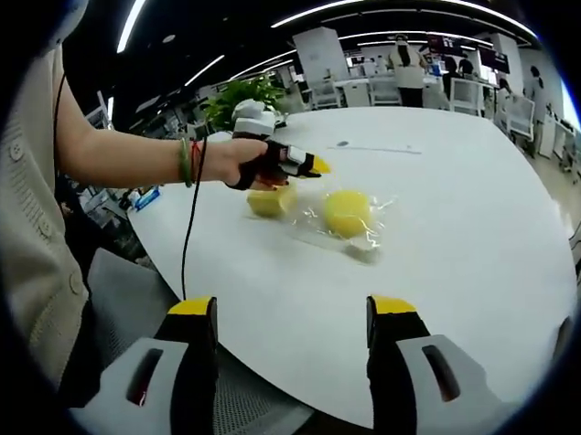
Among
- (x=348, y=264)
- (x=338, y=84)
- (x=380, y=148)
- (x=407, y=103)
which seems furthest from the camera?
(x=338, y=84)

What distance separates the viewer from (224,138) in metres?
1.28

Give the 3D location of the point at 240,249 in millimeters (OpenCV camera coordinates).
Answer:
(-96, 60, 357)

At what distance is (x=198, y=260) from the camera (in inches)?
14.34

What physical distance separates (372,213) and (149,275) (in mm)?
492

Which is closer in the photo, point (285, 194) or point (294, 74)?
point (285, 194)

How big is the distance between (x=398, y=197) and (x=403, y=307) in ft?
0.97

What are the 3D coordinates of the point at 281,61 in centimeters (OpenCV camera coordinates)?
(-26.8, -446.0, 420.1)

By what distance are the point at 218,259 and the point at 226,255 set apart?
1.9 cm

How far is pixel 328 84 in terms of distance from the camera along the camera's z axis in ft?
9.01

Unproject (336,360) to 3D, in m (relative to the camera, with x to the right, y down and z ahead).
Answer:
(0.051, 0.160, 0.168)

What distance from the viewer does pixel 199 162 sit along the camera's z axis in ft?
0.77

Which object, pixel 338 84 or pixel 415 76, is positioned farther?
pixel 338 84

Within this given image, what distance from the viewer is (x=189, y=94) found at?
4.35 meters

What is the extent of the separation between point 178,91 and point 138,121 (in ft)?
5.00

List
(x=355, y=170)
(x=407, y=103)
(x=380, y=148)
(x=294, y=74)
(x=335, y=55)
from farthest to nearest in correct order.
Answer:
(x=294, y=74), (x=335, y=55), (x=407, y=103), (x=380, y=148), (x=355, y=170)

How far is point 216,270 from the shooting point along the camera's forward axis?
331 mm

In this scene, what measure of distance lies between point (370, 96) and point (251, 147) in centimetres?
312.2

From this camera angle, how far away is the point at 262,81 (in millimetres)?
702

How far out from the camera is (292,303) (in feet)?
0.80

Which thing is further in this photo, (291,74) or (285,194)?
(291,74)

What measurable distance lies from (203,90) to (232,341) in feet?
20.84

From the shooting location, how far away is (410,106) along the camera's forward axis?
2.03m
